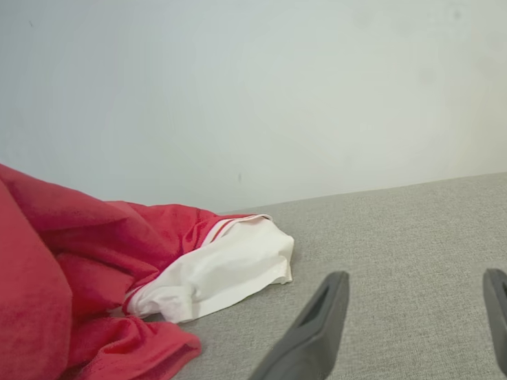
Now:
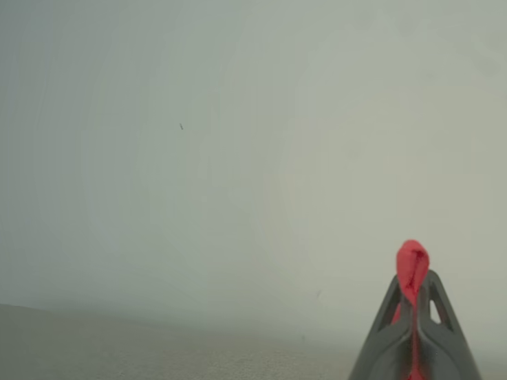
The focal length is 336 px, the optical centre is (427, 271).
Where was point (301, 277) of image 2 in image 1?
[202, 157]
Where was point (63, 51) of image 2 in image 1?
out of view
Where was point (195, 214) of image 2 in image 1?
[66, 114]
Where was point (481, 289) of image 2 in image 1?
[379, 125]
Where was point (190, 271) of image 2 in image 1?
[84, 182]
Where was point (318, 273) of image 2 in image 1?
[217, 147]
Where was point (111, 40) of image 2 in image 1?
out of view
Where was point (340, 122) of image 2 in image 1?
out of view
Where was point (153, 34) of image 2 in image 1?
out of view
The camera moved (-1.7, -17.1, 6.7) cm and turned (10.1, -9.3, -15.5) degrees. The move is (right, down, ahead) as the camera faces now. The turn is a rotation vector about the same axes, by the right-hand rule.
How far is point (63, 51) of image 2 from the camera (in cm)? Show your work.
Match in image 1: out of view, so can't triangulate
Estimated depth ≈ 42.9 cm
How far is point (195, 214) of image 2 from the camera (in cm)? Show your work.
Match in image 1: (66, 114)
Lens distortion: too large to triangulate
Estimated depth ≈ 50.7 cm
